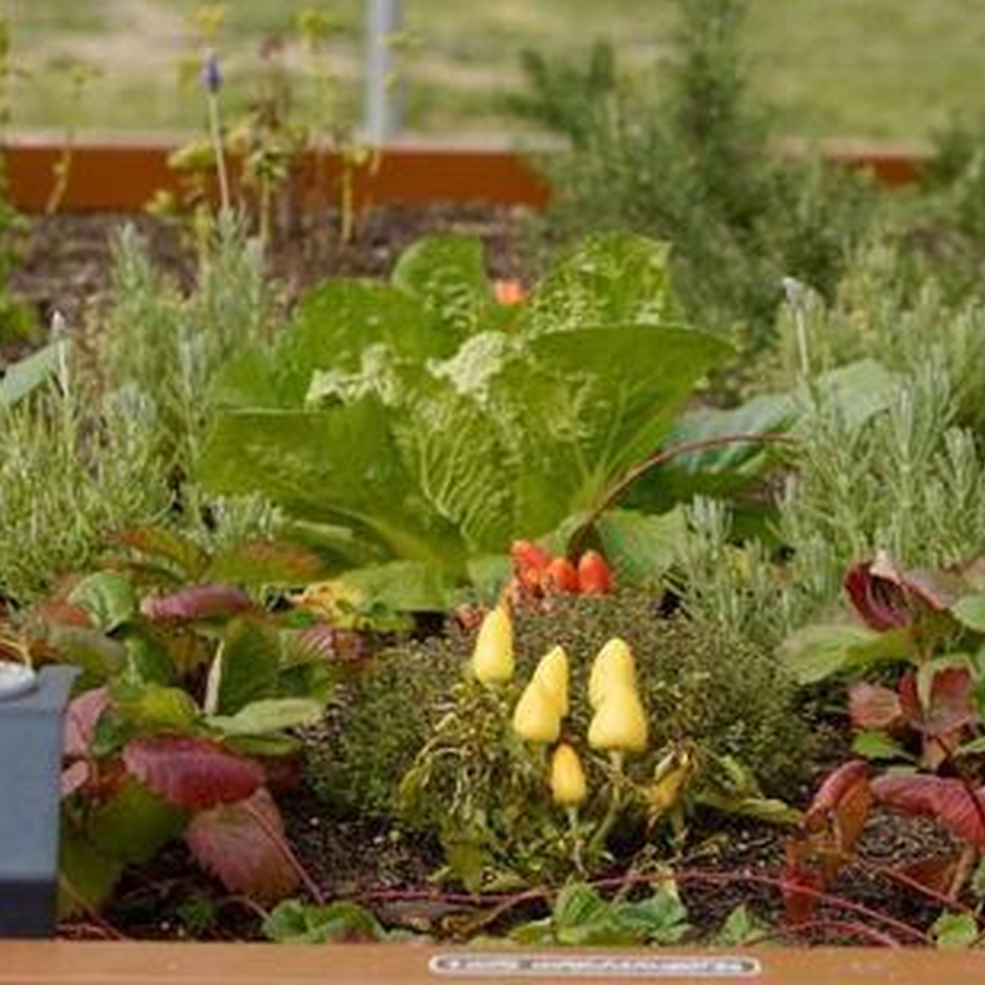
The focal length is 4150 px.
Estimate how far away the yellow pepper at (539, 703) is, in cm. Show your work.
Edges: (536, 671), (536, 744)
True size ≈ 6.2 cm
Size in the image = 744 - 671 = 73 px
Depth = focal length · true size / size in the image = 4150 · 6.2 / 73 = 352.5 cm
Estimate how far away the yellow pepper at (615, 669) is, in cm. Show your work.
Edges: (622, 637), (592, 709)
True size ≈ 6.7 cm
Size in the image = √((622 - 592)² + (709 - 637)²) = 78 px
Depth = focal length · true size / size in the image = 4150 · 6.7 / 78 = 356.5 cm
